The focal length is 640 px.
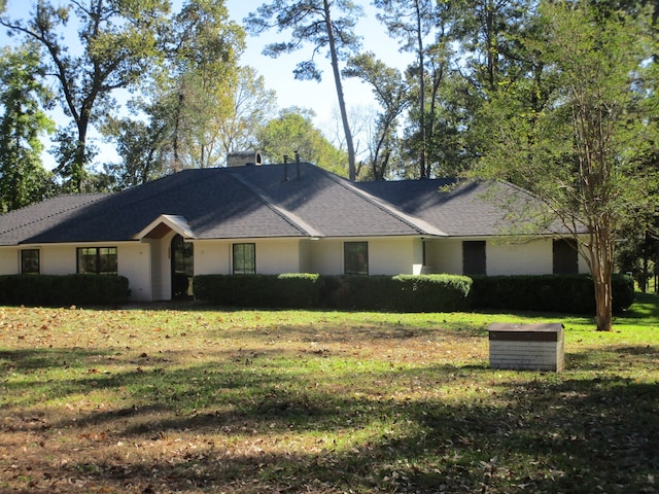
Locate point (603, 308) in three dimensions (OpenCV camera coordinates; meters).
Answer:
(7.44, 1.66, 17.31)

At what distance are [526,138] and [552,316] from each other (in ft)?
22.6

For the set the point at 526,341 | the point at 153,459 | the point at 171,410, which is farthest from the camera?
the point at 526,341

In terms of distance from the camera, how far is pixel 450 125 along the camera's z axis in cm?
3934

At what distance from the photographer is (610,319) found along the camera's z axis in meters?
17.3

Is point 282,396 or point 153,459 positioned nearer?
point 153,459

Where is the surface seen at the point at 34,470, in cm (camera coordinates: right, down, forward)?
(-270, 205, 584)

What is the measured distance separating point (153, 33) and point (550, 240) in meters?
29.7

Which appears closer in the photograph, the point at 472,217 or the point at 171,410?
the point at 171,410

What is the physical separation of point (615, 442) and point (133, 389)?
606 cm

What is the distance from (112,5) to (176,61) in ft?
17.4

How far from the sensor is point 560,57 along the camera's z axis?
16594 millimetres

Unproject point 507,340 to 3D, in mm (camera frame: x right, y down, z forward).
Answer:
(2949, 1547, 10602)

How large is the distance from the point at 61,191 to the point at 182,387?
1434 inches

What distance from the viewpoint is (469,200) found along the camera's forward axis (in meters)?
28.3

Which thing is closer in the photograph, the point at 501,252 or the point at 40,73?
the point at 501,252

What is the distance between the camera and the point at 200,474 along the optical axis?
5.82 metres

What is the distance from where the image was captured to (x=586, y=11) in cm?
1662

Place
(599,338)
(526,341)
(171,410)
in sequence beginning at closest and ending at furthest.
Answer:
(171,410)
(526,341)
(599,338)

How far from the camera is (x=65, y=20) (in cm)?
4100

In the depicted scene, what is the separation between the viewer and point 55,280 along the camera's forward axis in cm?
2423

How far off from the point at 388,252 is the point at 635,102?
10240mm

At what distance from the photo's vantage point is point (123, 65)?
4084cm
